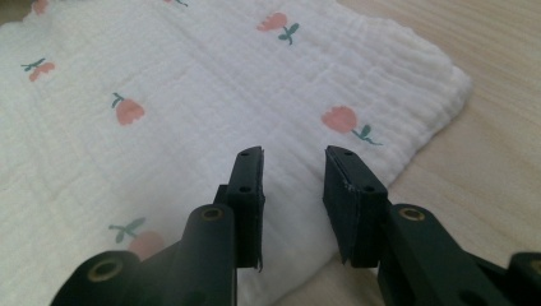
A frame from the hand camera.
The spot at (89,144) — depth?
A) 3.8 inches B) 5.7 inches
B
What distance separates the spot at (461,98) from the camera?
A) 2.2 inches B) 3.2 inches C) 4.7 inches D) 1.5 inches
C
Which would the camera see as farther away: the spot at (102,199) or the spot at (296,22)?
A) the spot at (102,199) B) the spot at (296,22)
B
The spot at (373,286) — depth?
A) 1.2 inches B) 2.1 inches C) 0.7 inches D) 3.7 inches
D
distance from camera to the spot at (55,199)?
A) 3.3 inches B) 5.2 inches C) 1.3 inches D) 2.0 inches
B
what is distance of the spot at (208,184) to the camera
A) 3.4 inches B) 2.4 inches C) 1.7 inches D) 4.8 inches
D
